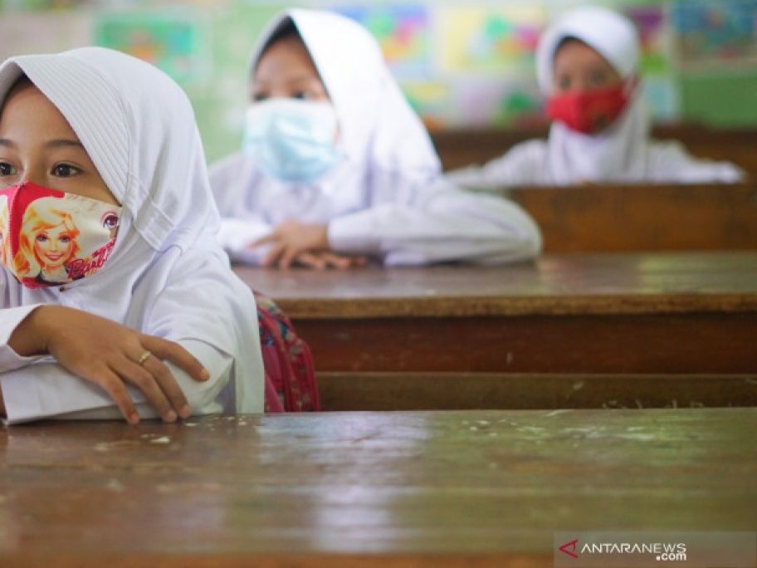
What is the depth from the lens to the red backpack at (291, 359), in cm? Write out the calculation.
Edge pixels: (260, 293), (272, 412)
True span parallel to the image plane: about 16.9 cm
Span in the image = sqrt((272 - 260)^2 + (412 - 293)^2) = 120 px
Focal length: about 1240 px
Depth = focal length * true span / span in the image = 1240 * 16.9 / 120 = 174.6 cm
